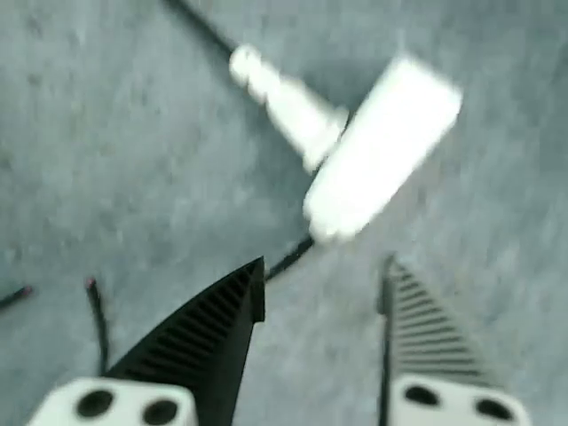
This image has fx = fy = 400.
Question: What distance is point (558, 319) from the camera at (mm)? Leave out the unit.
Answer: 163

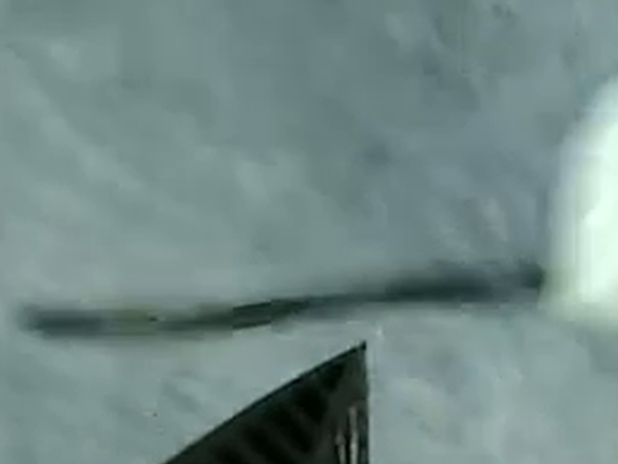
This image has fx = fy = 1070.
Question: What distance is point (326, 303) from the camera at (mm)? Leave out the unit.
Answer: 221

